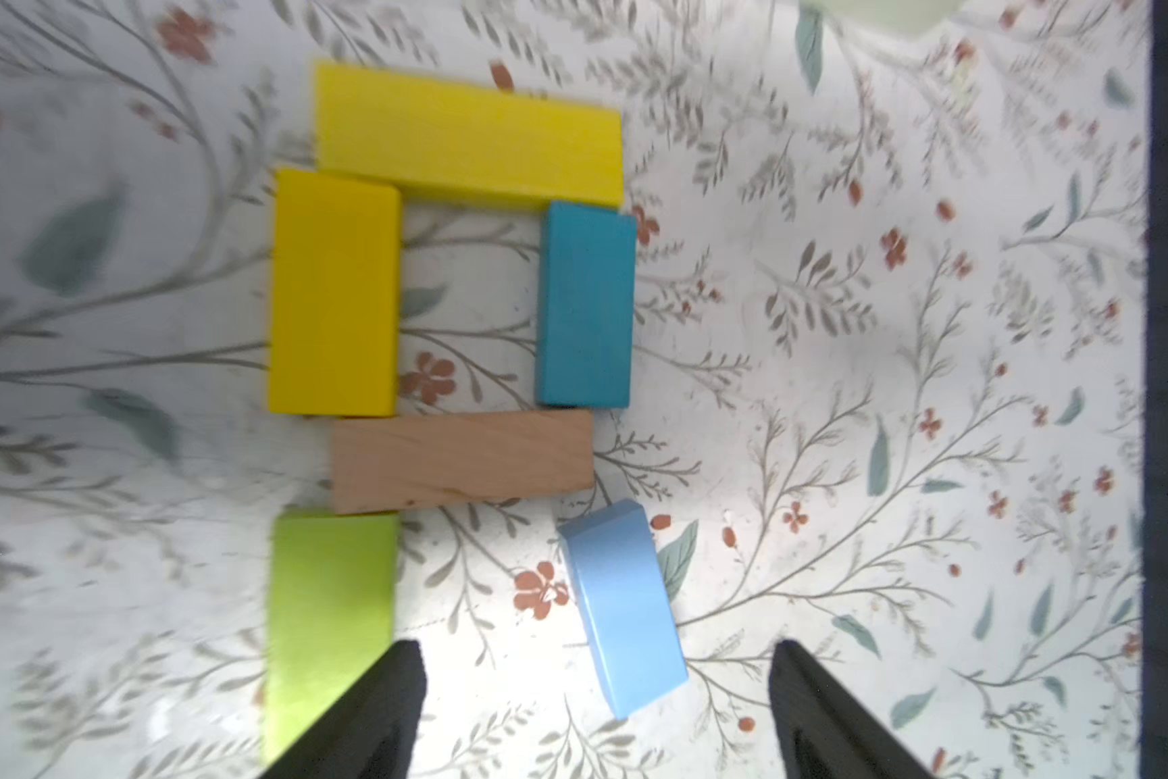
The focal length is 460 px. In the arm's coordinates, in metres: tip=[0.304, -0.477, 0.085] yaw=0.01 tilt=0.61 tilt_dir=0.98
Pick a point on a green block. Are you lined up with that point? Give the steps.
Green block: at (328, 617)
Spot straight below the gripper: (526, 568)
Gap right in the image ≈ -0.056 m
Gap up in the image ≈ -0.002 m
Image right, in the arm's axes = (cos(yaw), sin(yaw)) = (cos(0.01), sin(0.01)) = (1.000, 0.010)
Image up, in the arm's axes = (-sin(yaw), cos(yaw)) = (-0.010, 1.000)
Move = gap right × image right + gap up × image up = -0.056 × (1.000, 0.010) + (-0.002) × (-0.010, 1.000) = (-0.056, -0.003) m
Goal = tip + move = (0.304, -0.477) + (-0.056, -0.003) = (0.248, -0.480) m
Length of the move = √((-0.056)² + (-0.003)²) = 0.056 m
Lined up (within 0.02 m)? 0.056 ≥ 0.02, so no
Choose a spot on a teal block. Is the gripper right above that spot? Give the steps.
Teal block: at (585, 305)
Spot straight below the gripper: (526, 568)
Gap right in the image ≈ 0.016 m
Gap up in the image ≈ 0.081 m
Image right, in the arm's axes = (cos(yaw), sin(yaw)) = (cos(0.01), sin(0.01)) = (1.000, 0.010)
Image up, in the arm's axes = (-sin(yaw), cos(yaw)) = (-0.010, 1.000)
Move = gap right × image right + gap up × image up = 0.016 × (1.000, 0.010) + 0.081 × (-0.010, 1.000) = (0.015, 0.081) m
Goal = tip + move = (0.304, -0.477) + (0.015, 0.081) = (0.319, -0.396) m
Length of the move = √(0.015² + 0.081²) = 0.082 m
Lined up (within 0.02 m)? 0.082 ≥ 0.02, so no
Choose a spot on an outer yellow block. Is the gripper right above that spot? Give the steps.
Outer yellow block: at (468, 134)
Spot straight below the gripper: (526, 568)
Gap right in the image ≈ -0.021 m
Gap up in the image ≈ 0.125 m
Image right, in the arm's axes = (cos(yaw), sin(yaw)) = (cos(0.01), sin(0.01)) = (1.000, 0.010)
Image up, in the arm's axes = (-sin(yaw), cos(yaw)) = (-0.010, 1.000)
Move = gap right × image right + gap up × image up = -0.021 × (1.000, 0.010) + 0.125 × (-0.010, 1.000) = (-0.022, 0.125) m
Goal = tip + move = (0.304, -0.477) + (-0.022, 0.125) = (0.282, -0.352) m
Length of the move = √((-0.022)² + 0.125²) = 0.127 m
Lined up (within 0.02 m)? 0.127 ≥ 0.02, so no
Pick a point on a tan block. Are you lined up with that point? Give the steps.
Tan block: at (461, 460)
Spot straight below the gripper: (526, 568)
Gap right in the image ≈ -0.023 m
Gap up in the image ≈ 0.036 m
Image right, in the arm's axes = (cos(yaw), sin(yaw)) = (cos(0.01), sin(0.01)) = (1.000, 0.010)
Image up, in the arm's axes = (-sin(yaw), cos(yaw)) = (-0.010, 1.000)
Move = gap right × image right + gap up × image up = -0.023 × (1.000, 0.010) + 0.036 × (-0.010, 1.000) = (-0.023, 0.036) m
Goal = tip + move = (0.304, -0.477) + (-0.023, 0.036) = (0.281, -0.441) m
Length of the move = √((-0.023)² + 0.036²) = 0.043 m
Lined up (within 0.02 m)? 0.043 ≥ 0.02, so no
